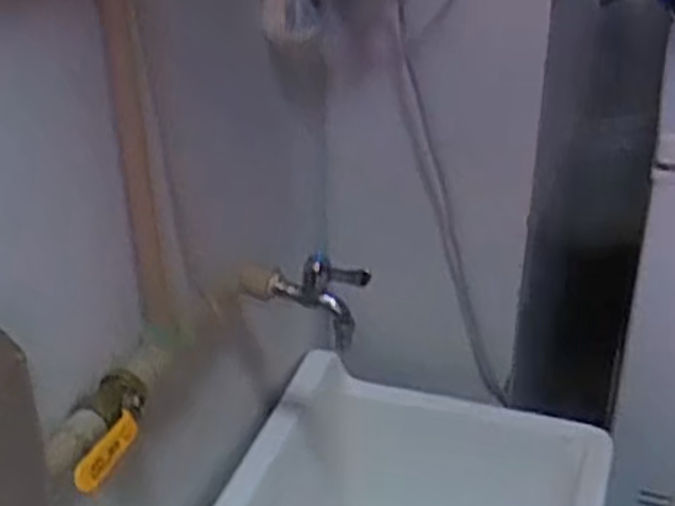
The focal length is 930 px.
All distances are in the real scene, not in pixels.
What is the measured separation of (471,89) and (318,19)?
0.696 ft

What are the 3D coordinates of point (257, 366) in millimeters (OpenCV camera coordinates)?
(-97, 137, 1116)

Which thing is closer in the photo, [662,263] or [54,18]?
[54,18]

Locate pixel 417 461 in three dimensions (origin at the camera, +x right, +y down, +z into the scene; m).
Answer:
(0.107, 0.278, 1.233)

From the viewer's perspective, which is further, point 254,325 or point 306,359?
point 306,359

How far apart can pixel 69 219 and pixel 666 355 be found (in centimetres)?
106.2

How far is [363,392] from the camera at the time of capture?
4.028 ft

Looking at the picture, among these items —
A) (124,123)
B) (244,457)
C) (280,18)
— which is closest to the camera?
(124,123)

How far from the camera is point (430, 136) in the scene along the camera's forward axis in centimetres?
137.4

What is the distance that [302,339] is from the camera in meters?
1.166

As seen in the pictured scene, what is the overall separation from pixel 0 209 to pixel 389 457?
0.684 meters

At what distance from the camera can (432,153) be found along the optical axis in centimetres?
144.7

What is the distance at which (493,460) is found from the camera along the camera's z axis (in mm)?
1222

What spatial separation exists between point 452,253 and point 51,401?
1385 mm

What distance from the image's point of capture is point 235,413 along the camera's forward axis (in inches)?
44.13

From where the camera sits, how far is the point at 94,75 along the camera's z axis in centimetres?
73.2

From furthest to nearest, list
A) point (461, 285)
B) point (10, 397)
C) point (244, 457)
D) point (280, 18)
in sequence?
point (461, 285) → point (244, 457) → point (280, 18) → point (10, 397)

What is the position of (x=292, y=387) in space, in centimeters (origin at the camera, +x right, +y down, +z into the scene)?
(-5.7, 17.0, 117.1)

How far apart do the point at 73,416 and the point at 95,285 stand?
0.379 feet

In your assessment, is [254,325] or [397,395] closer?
[254,325]

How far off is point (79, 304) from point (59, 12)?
23.2 cm

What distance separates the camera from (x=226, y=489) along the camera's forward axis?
3.818ft

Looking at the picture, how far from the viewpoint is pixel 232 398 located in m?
1.093
